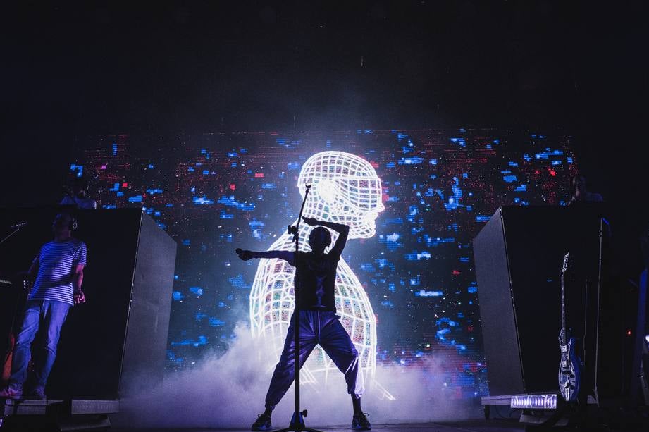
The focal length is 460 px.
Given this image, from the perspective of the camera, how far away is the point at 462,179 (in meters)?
9.00

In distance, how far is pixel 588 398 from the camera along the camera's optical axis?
3.48m

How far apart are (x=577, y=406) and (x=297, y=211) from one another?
600 centimetres

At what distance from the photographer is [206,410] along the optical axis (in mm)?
6295

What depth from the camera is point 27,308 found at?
14.2ft

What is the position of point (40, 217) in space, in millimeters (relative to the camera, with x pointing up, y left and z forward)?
(-14, 3241, 5216)

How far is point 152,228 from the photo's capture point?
5652 millimetres

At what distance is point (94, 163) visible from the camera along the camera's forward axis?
8909mm

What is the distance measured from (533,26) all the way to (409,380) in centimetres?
593

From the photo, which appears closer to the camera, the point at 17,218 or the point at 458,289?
the point at 17,218

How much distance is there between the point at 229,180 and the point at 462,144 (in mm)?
4603

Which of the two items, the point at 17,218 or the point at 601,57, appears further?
the point at 601,57

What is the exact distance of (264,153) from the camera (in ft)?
29.8

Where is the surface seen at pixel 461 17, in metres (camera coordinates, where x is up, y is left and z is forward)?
(3.16, -2.18, 7.39)

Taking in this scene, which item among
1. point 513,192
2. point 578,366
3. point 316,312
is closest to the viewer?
point 578,366

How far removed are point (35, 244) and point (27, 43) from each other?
11.4 ft

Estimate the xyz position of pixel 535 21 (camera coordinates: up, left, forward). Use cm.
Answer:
(297, -321, 711)

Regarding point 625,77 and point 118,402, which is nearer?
point 118,402

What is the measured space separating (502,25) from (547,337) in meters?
4.99

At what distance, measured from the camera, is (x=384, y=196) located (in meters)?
8.90

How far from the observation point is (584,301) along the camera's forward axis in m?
3.44

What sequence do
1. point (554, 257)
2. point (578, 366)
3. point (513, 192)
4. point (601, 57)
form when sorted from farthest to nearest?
point (513, 192)
point (601, 57)
point (554, 257)
point (578, 366)

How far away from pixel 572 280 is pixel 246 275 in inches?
218
